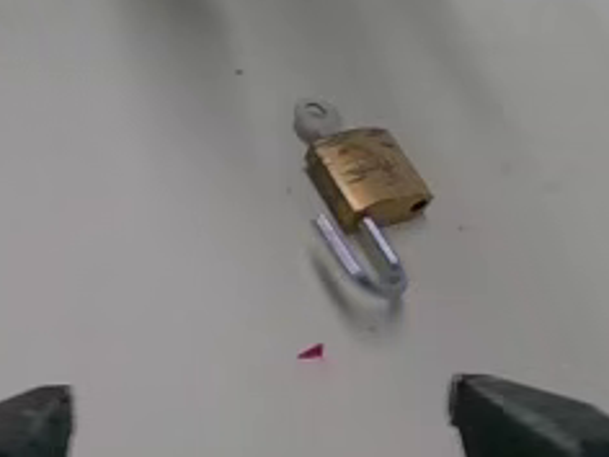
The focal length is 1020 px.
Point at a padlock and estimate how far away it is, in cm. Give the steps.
Location: (365, 179)
Endpoints: (315, 224), (406, 160)
Size in the image = √((406 − 315)² + (224 − 160)²) = 111 px
Actual size ≈ 2.6 cm
Depth = focal length × actual size / size in the image = 1020 × 2.6 / 111 = 23.9 cm
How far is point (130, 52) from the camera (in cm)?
25.7
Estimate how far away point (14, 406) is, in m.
0.099
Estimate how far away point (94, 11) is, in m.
0.262
